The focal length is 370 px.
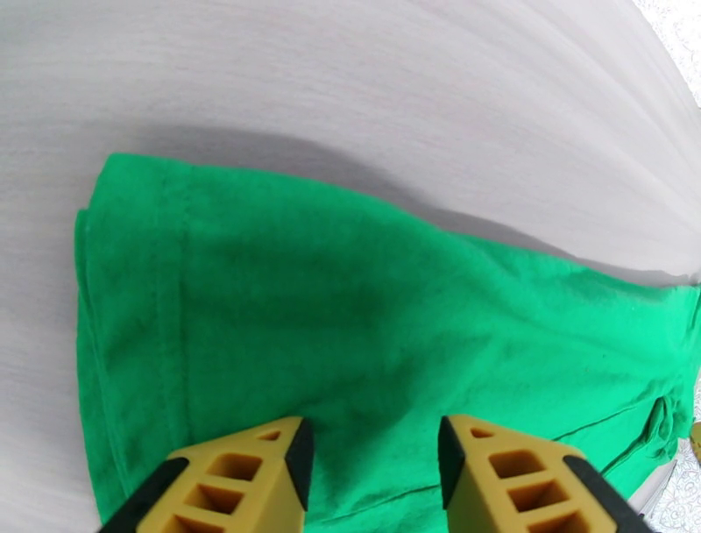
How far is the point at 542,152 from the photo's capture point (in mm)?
140

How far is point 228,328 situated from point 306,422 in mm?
30

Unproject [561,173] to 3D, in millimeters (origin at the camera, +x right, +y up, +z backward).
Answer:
(93, 41, -147)

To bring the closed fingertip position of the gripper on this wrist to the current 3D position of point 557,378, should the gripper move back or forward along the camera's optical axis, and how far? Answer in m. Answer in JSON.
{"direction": "forward", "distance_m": 0.049}

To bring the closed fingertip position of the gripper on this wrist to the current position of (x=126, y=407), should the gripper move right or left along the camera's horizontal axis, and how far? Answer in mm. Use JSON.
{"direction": "left", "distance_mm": 60}

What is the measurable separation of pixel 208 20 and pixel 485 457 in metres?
0.13

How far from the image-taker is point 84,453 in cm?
6.5

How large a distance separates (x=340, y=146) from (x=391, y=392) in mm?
69

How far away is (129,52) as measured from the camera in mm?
69

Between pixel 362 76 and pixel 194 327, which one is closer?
pixel 194 327

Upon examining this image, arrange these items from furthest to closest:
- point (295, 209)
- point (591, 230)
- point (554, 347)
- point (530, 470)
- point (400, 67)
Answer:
point (591, 230), point (554, 347), point (400, 67), point (295, 209), point (530, 470)

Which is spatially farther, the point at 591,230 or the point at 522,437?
the point at 591,230

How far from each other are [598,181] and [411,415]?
16.1cm

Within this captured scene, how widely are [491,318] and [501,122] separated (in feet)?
0.25

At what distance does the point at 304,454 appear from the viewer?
85 millimetres

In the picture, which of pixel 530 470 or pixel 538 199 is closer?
pixel 530 470

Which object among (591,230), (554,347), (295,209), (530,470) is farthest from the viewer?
(591,230)

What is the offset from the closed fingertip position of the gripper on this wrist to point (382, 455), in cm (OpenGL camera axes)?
(0.4, -0.9, -0.9)

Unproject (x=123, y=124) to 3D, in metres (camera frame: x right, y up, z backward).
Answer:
(-0.058, 0.034, -0.071)

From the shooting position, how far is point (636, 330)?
6.52 inches

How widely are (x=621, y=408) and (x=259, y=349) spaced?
23.0cm

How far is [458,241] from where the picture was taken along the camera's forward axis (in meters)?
0.10

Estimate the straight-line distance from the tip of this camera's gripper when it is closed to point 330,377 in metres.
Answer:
0.02

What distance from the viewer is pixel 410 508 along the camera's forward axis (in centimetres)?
10.7

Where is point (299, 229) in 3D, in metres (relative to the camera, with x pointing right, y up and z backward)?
(-0.014, 0.008, -0.086)

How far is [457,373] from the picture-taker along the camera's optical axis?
0.11 meters

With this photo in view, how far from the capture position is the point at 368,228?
3.63 inches
